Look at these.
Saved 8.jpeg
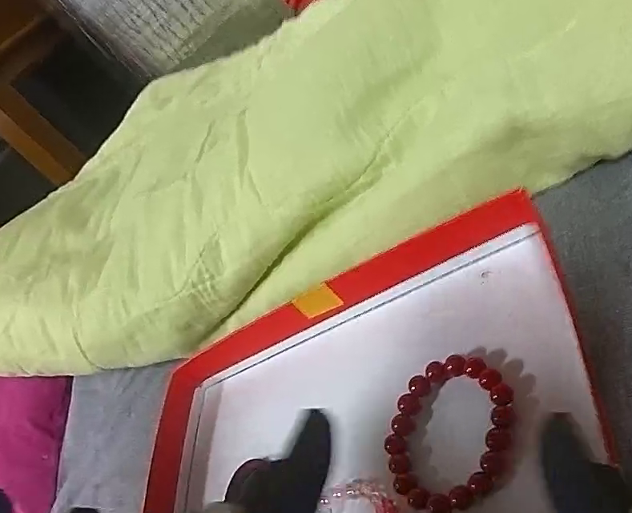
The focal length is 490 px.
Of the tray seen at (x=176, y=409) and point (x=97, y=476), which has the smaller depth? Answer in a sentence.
Comparing the tray seen at (x=176, y=409) with point (x=97, y=476), the nearer to the camera is the tray seen at (x=176, y=409).

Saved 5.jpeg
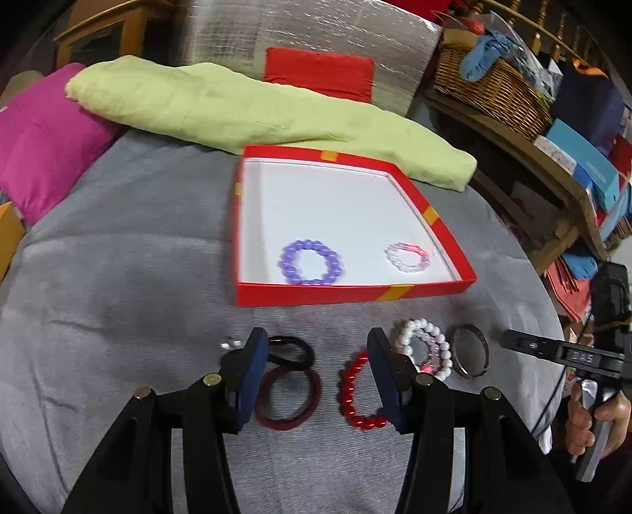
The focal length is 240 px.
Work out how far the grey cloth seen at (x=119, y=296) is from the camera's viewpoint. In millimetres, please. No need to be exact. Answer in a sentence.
The z-distance from the camera to the grey cloth seen at (x=119, y=296) is 160 mm.

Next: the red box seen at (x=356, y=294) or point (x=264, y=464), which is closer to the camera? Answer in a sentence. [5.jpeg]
Comparing the red box seen at (x=356, y=294) with point (x=264, y=464), the nearer to the camera is point (x=264, y=464).

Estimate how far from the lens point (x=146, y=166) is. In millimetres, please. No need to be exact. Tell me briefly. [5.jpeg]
Measured from the camera, point (x=146, y=166) is 284 mm away.

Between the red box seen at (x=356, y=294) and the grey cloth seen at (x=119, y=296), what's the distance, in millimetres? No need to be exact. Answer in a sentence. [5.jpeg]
In the real scene, the red box seen at (x=356, y=294) and the grey cloth seen at (x=119, y=296) are separated by 211 mm, point to point.

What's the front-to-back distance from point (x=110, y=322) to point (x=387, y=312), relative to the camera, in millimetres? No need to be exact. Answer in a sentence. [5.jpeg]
The distance from the camera to point (x=387, y=312) exceeds that to point (x=110, y=322) by 77 mm.

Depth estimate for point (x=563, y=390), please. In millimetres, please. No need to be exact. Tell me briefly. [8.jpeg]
The distance between the lens and point (x=563, y=390) is 160 mm.

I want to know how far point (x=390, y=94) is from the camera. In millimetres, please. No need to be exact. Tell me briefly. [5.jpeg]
Point (x=390, y=94) lies at roughly 779 mm from the camera.

